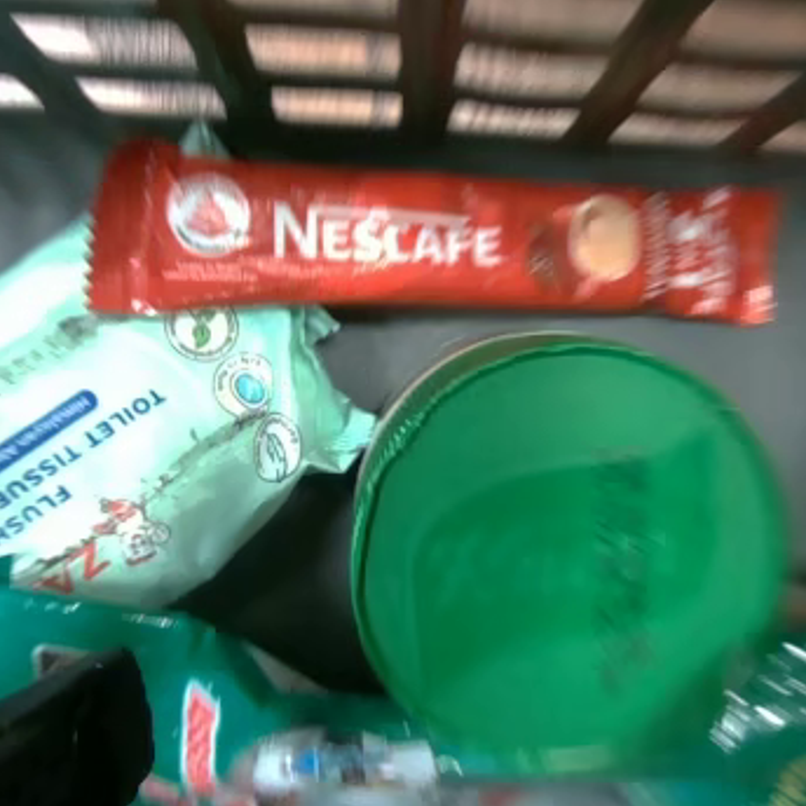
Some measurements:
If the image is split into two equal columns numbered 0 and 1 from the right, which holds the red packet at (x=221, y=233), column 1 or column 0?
Column 1

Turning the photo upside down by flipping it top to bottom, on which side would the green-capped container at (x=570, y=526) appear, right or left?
Right

